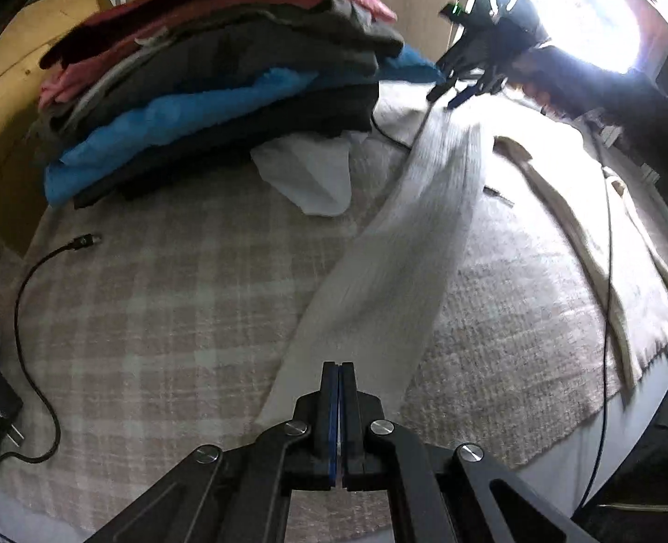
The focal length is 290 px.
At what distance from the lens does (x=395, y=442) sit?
0.065 meters

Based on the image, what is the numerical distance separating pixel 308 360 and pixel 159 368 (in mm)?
95

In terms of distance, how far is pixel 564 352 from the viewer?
17.8 centimetres

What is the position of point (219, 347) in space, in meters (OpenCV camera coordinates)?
(-0.068, 0.044, 0.156)

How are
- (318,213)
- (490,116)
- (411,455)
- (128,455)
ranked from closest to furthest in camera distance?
(411,455) < (128,455) < (318,213) < (490,116)

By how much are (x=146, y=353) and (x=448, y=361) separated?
195 mm

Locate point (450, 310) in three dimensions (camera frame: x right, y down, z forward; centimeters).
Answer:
(8.0, 2.6, 18.4)

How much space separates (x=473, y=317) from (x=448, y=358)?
0.038m

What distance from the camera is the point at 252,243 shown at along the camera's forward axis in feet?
0.634

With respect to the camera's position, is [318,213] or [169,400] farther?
[318,213]

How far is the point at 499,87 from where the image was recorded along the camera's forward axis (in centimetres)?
29.5

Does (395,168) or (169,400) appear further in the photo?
(395,168)

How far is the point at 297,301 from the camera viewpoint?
173mm

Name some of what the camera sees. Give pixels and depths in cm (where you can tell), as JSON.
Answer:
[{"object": "black cable", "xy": [16, 306]}, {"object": "checked blanket", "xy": [158, 306], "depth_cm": 16.5}]

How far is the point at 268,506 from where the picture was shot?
0.044 m

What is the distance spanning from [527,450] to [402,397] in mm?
109

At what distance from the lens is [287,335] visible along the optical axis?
16.2 centimetres

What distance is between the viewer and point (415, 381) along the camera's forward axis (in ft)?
0.517
